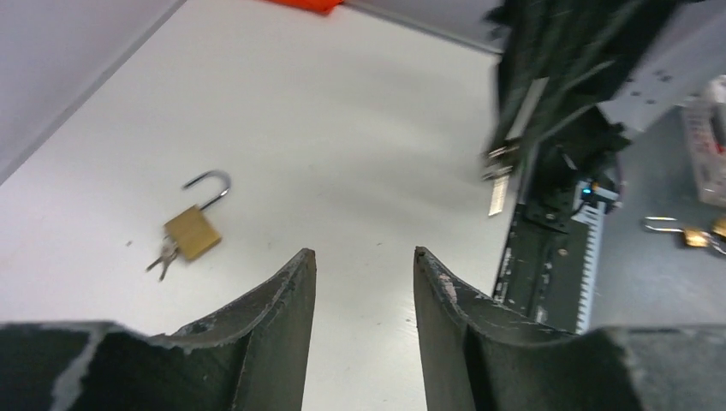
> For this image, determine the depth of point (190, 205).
Point (190, 205) sits about 53.2 cm away.
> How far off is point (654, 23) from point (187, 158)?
Roughly 57.1 cm in a straight line.
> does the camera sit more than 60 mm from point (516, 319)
Yes.
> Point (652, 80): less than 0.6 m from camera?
Yes.
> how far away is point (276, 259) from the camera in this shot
Close to 50.5 cm.
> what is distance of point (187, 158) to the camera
Roughly 56.4 cm.
